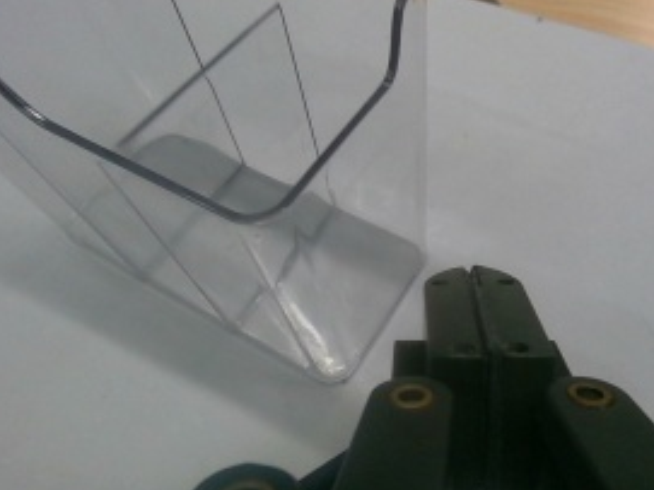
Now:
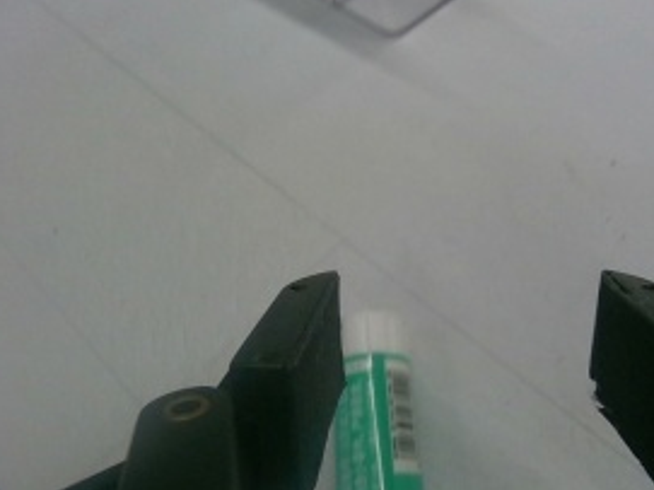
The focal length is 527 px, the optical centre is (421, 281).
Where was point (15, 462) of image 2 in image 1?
out of view
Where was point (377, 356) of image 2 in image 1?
out of view
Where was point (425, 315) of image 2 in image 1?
out of view
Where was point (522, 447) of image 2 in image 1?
out of view
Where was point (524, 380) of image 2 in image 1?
out of view
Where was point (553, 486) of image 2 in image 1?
out of view
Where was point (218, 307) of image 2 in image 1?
out of view
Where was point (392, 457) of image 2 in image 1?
out of view
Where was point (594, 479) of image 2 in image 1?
out of view
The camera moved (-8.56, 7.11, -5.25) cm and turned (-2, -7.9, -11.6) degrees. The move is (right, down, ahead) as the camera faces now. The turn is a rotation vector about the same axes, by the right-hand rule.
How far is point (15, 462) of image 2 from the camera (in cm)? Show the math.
Match in image 1: out of view, so can't triangulate
Estimated depth: about 17.2 cm
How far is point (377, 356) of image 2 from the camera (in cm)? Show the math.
Match in image 1: out of view, so can't triangulate
Estimated depth: about 15.9 cm
